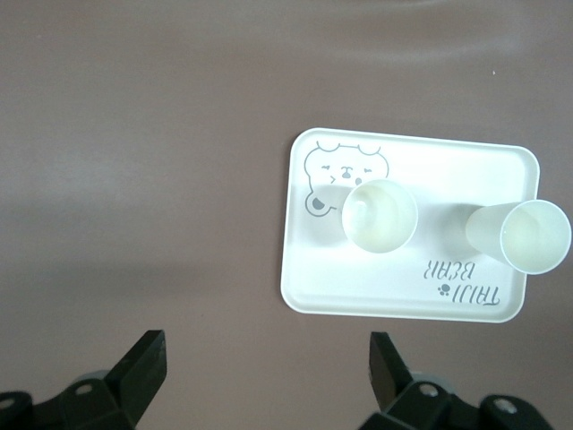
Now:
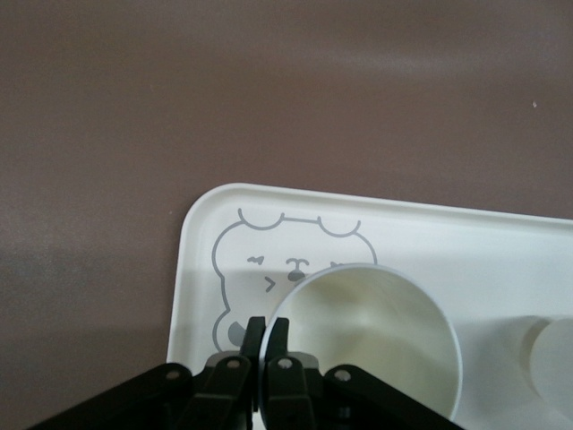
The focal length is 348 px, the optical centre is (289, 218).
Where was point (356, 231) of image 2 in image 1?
[378, 152]
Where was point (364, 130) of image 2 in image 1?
[385, 94]
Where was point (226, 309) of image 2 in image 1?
[311, 191]
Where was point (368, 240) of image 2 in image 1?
[384, 157]
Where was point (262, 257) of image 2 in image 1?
[329, 166]
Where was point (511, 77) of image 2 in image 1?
[480, 55]
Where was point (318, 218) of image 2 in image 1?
[358, 145]
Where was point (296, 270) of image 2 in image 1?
[346, 172]
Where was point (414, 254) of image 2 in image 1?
[410, 165]
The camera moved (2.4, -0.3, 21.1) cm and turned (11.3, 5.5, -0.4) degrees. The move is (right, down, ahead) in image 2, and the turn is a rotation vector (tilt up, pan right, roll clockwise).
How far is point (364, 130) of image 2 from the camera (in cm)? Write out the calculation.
Match in image 1: (385, 94)
Lens distortion: small
With the camera's turn undone = (385, 94) rotated by (-11.3, -5.5, 0.4) degrees = (347, 169)
Parallax in y = 169 - 130 = 39 px
Pixels from centre = 169 - 218 = -49 px
Depth = (focal length * move down - pixels from centre * move ahead) / parallax = (348 * (-0.3) - (-49) * 21.1) / 39 = (-104.4 - (-1033.9)) / 39 = 929.5 / 39 = 23.8 cm
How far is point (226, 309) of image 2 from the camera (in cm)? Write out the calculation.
Match in image 1: (311, 191)
Lens distortion: small
With the camera's turn undone = (311, 191) rotated by (-11.3, -5.5, 0.4) degrees = (277, 260)
Parallax in x = 277 - 226 = 51 px
Pixels from centre = 277 - 289 = -12 px
Depth = (focal length * move right - pixels from centre * move ahead) / parallax = (348 * 2.4 - (-12) * 21.1) / 51 = (835.2 - (-253.2)) / 51 = 1088.4 / 51 = 21.3 cm
